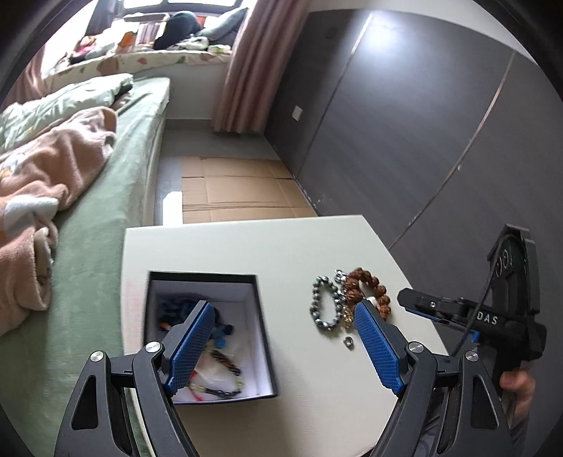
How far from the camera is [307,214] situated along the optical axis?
1123mm

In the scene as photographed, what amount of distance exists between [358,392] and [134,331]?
0.257 m

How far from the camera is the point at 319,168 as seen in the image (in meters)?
1.091

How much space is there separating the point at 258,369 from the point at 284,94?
1.647 m

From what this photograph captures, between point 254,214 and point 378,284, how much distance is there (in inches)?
30.69

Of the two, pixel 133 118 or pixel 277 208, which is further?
pixel 277 208

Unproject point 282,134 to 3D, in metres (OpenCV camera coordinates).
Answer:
(-0.008, -0.782, 1.397)

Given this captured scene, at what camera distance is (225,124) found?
1.370 metres

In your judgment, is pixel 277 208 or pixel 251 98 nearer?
pixel 277 208

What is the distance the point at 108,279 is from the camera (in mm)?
194

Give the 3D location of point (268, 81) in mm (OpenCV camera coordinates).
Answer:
(-104, -1160, 1224)

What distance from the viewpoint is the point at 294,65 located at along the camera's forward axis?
44.73 inches

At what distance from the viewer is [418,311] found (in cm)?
16.7

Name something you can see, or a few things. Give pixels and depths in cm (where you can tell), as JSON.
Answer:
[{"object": "grey bead bracelet", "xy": [318, 304]}, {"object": "brown bead bracelet", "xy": [366, 285]}, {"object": "white table", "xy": [246, 246], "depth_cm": 29.6}, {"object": "small silver ring", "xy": [348, 342]}, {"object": "dark wardrobe wall", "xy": [404, 123], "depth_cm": 61.2}]

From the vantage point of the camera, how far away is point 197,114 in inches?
52.85

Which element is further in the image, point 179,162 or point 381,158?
point 179,162

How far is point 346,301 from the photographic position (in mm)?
274

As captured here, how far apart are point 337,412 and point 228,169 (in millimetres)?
1245
